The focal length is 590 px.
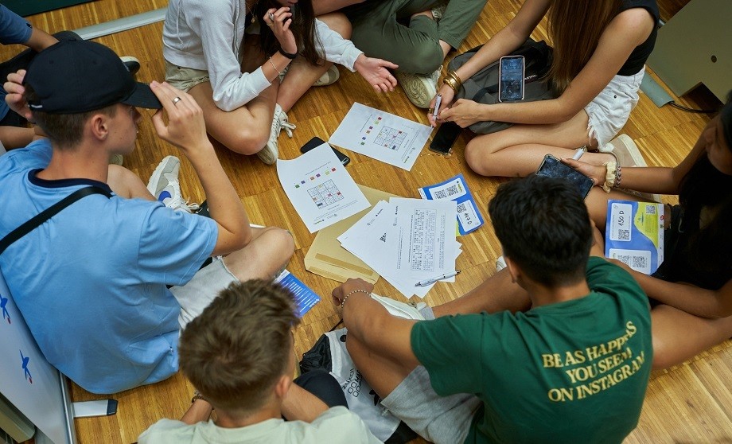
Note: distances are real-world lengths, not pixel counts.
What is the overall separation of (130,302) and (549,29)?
1878mm

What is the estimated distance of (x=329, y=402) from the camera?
1.70 metres

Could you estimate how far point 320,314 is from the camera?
2178 millimetres

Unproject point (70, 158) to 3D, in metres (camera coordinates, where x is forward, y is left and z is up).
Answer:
(1.50, 0.76, 0.16)

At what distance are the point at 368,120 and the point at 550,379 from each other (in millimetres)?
1707

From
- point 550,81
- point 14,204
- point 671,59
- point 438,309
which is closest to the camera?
point 14,204

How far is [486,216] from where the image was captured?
95.8 inches

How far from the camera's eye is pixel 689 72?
280cm

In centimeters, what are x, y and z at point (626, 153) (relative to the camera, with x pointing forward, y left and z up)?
(253, -112, 30)

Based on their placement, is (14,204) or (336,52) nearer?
(14,204)

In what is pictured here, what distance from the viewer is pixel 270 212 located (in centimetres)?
243

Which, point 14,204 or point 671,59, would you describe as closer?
point 14,204

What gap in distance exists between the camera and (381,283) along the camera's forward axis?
224cm

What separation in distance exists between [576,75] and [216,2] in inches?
54.5

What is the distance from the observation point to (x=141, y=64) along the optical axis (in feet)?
9.62

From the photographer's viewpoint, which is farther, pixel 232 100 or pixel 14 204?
pixel 232 100

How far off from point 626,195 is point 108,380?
6.49 feet

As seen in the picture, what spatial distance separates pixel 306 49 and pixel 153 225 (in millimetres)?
1355

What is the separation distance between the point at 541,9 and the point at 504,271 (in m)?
1.21

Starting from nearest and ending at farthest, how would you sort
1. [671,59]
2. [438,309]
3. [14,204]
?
[14,204] < [438,309] < [671,59]

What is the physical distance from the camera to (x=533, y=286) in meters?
1.40

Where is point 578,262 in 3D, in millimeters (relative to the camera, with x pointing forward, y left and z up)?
(1324, -479, -90)

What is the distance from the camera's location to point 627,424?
54.6 inches
